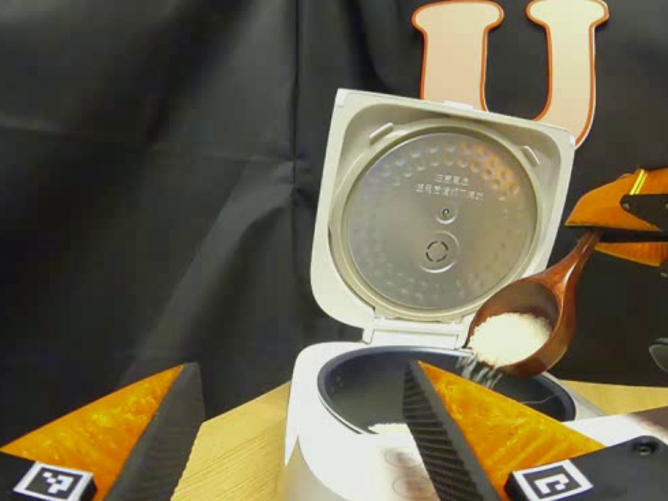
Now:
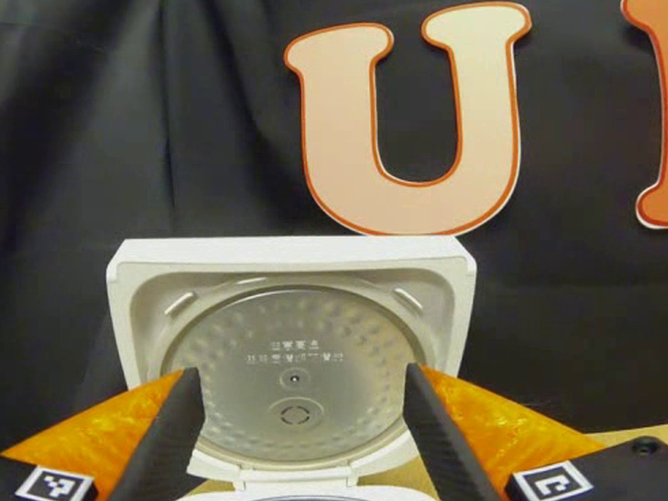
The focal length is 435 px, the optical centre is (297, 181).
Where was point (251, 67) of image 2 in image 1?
[375, 26]
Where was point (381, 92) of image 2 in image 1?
[490, 52]
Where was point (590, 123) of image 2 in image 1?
[647, 90]
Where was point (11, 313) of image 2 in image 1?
[139, 195]
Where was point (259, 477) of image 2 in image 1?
[387, 325]
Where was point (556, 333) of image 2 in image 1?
[611, 261]
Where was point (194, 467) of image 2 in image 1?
[334, 308]
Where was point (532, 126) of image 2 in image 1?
[604, 88]
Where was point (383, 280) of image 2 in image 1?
[520, 139]
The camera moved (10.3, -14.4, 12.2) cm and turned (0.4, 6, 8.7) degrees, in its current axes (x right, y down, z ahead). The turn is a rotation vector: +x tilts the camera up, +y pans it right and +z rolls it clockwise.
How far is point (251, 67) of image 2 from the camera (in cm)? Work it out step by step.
In image 1: (375, 26)
Lens distortion: too large to triangulate
Depth ≈ 73.9 cm
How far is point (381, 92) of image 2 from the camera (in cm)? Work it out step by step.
In image 1: (490, 52)
Lens distortion: too large to triangulate
Depth ≈ 56.0 cm
